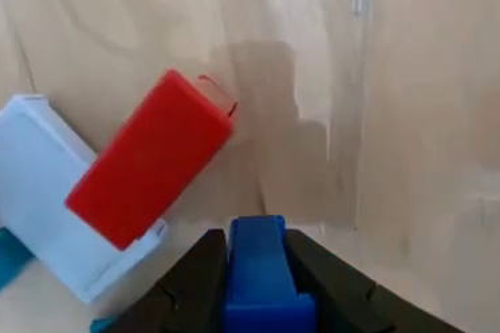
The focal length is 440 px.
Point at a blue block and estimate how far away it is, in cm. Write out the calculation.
Pixel: (256, 288)
Edge pixels: (223, 317), (317, 317)
Apparent span = 317 - 223 = 94 px
Real span ≈ 1.5 cm
Distance = focal length × real span / apparent span = 440 × 1.5 / 94 = 7.0 cm
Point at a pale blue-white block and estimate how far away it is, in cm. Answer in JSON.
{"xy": [44, 194], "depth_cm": 13.3}
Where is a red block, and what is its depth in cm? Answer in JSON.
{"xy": [148, 156], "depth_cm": 8.2}
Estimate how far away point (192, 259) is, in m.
0.087
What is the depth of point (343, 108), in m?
0.142
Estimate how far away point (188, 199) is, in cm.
15.1
